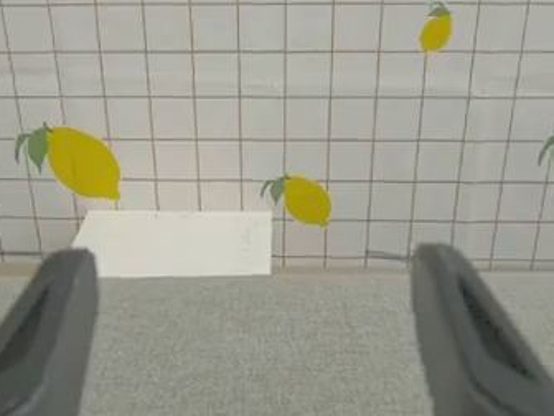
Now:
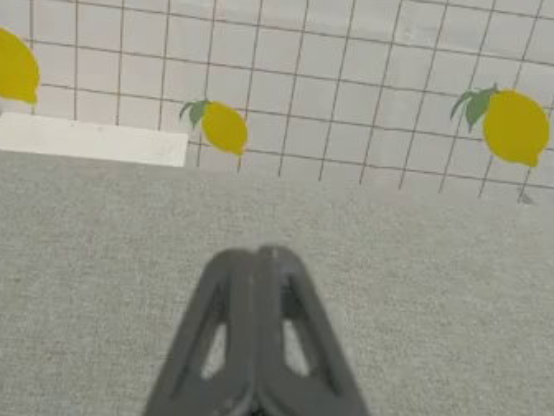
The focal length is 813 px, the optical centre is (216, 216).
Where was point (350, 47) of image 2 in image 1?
[426, 106]
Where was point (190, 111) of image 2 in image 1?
[271, 188]
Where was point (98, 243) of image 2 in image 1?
[225, 382]
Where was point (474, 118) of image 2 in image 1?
out of view
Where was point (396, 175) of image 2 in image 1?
[489, 229]
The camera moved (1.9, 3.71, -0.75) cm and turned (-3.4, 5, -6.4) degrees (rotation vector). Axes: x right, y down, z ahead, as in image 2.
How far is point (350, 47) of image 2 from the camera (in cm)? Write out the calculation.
In image 1: (426, 106)
Lens distortion: small
Corrected for the turn = (426, 106) rotated by (3.4, -5, 6.4) degrees = (367, 79)
Parallax in y = 79 - 47 = 32 px
Pixels from centre = 79 - 216 = -137 px
Depth = (focal length * move down - pixels from centre * move ahead) / parallax = (813 * 3.71 - (-137) * (-0.75)) / 32 = (3016.23 - 102.75) / 32 = 2913.48 / 32 = 91.0 cm
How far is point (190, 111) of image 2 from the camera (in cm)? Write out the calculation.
In image 1: (271, 188)
Lens distortion: small
Corrected for the turn = (271, 188) rotated by (3.4, -5, 6.4) degrees = (206, 142)
Parallax in y = 142 - 111 = 31 px
Pixels from centre = 142 - 216 = -74 px
Depth = (focal length * move down - pixels from centre * move ahead) / parallax = (813 * 3.71 - (-74) * (-0.75)) / 31 = (3016.23 - 55.5) / 31 = 2960.73 / 31 = 95.5 cm
